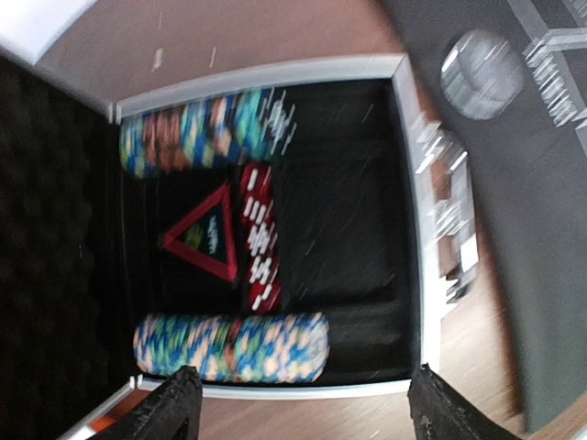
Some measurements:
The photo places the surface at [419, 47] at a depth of 19.3 cm.
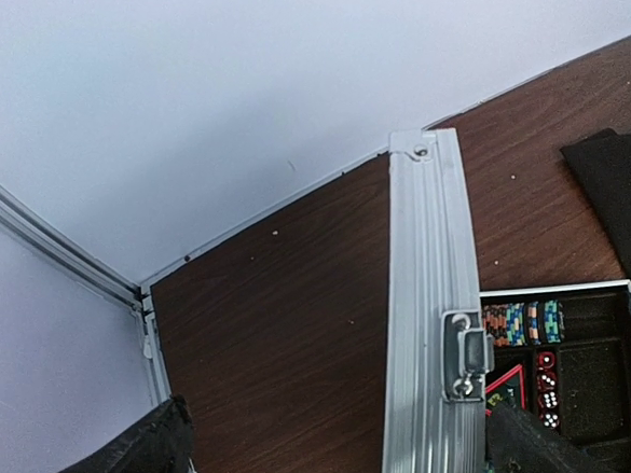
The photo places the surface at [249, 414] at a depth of 35.0 cm.
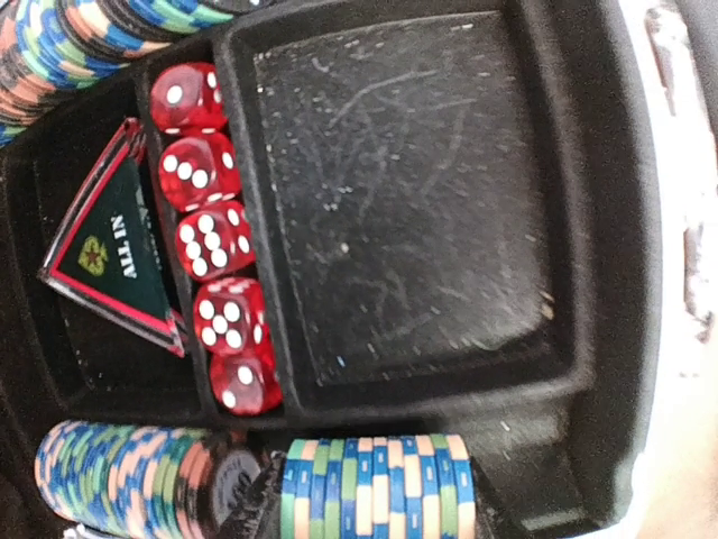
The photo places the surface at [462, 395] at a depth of 8.7 cm.
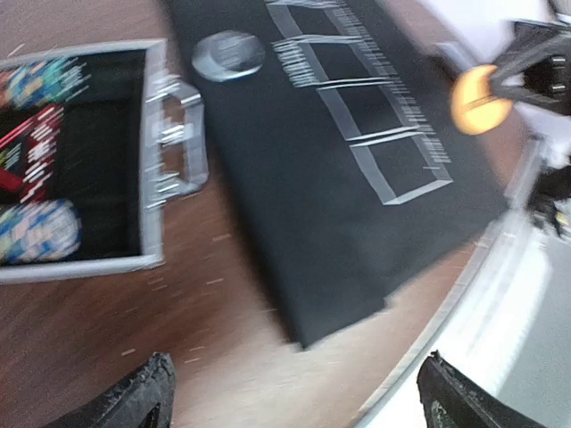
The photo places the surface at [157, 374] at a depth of 8.0 cm.
